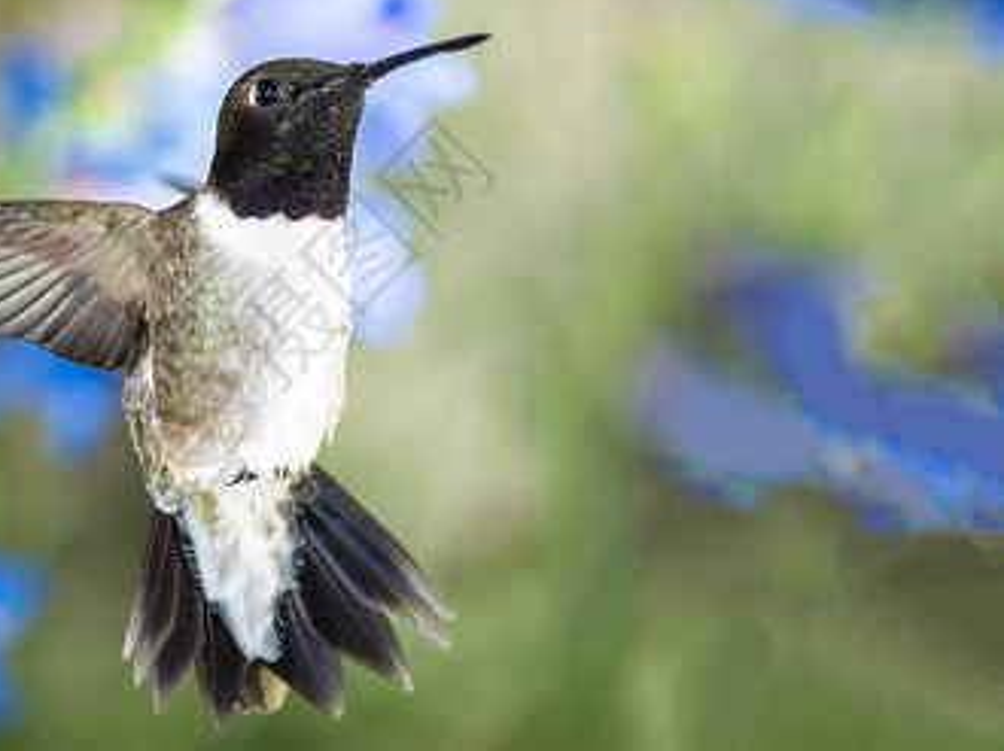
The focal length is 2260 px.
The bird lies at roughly 9 in from the camera.
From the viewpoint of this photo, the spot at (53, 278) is 10 in away.
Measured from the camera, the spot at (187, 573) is 10 in away.
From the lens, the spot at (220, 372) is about 9 in away.
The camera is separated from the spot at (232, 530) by 10 in.
